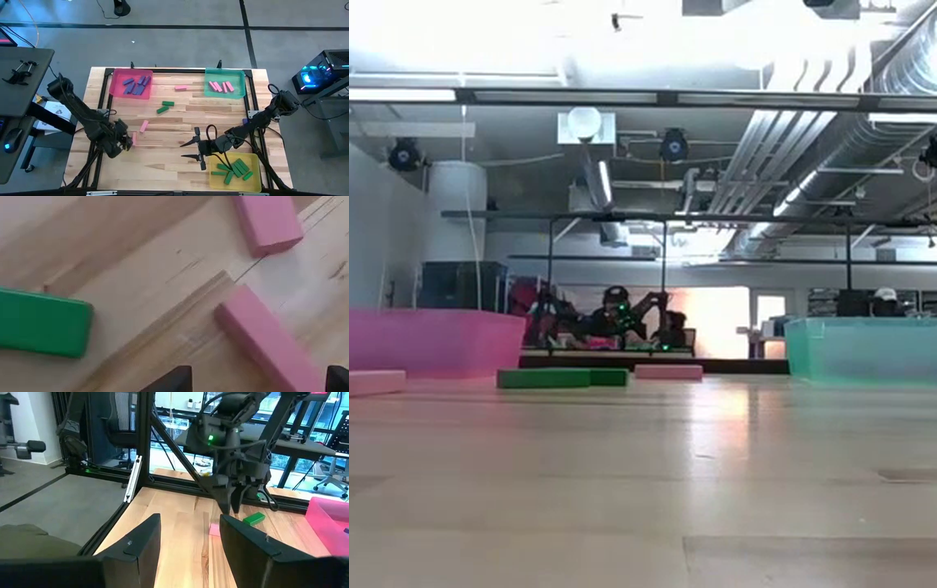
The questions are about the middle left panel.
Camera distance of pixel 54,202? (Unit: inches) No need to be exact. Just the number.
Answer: 7
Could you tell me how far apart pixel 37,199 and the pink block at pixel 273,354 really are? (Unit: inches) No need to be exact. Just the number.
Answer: 5
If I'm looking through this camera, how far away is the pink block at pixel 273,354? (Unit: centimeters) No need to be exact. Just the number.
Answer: 15
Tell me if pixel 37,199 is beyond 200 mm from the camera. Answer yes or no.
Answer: no
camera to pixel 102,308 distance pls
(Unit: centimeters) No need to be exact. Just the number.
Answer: 16
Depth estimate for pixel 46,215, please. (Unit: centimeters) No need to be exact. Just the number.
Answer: 17
